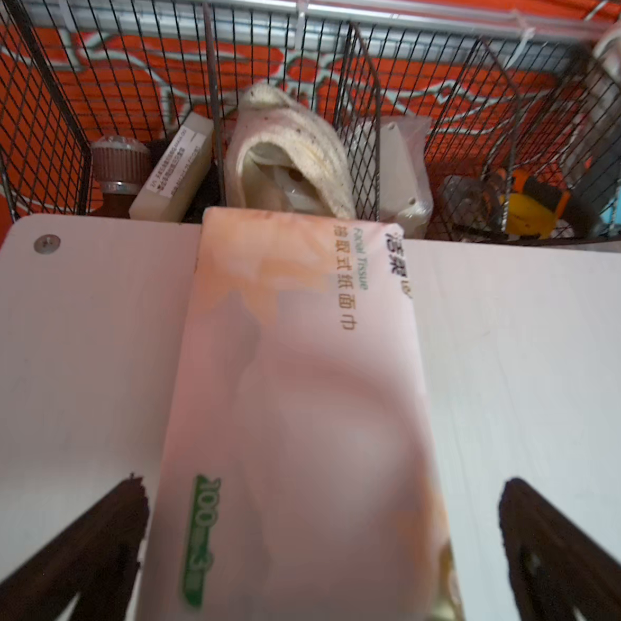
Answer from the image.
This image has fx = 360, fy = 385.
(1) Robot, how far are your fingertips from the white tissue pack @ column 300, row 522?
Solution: About 9 mm from the white tissue pack @ column 300, row 522.
